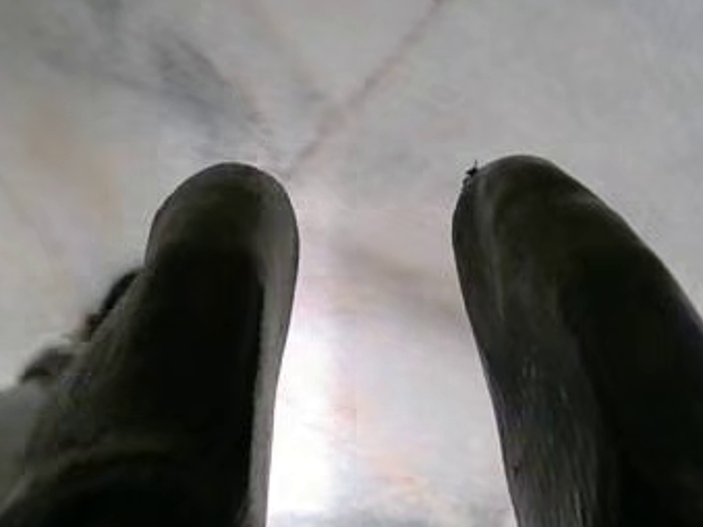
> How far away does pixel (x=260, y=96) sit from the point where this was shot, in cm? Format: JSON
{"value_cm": 63.0}
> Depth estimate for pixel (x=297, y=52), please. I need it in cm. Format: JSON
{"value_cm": 63.4}
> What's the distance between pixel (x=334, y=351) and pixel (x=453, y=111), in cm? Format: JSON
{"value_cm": 21.3}
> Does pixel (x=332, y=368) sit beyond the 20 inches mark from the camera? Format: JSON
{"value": true}
